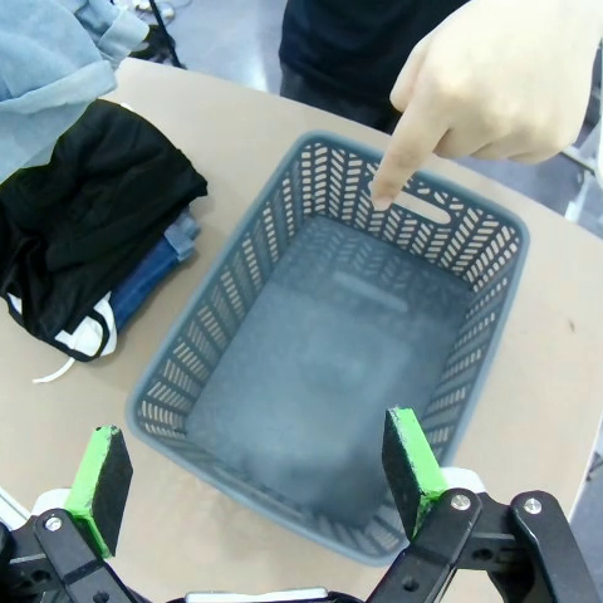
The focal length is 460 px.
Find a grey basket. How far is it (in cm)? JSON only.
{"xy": [339, 310], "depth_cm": 46.0}
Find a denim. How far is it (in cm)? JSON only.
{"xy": [173, 248], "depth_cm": 46.1}
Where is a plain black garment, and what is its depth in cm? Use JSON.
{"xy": [63, 231], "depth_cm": 43.2}
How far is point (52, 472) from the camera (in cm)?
41.5
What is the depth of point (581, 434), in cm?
40.1
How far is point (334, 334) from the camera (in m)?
0.452
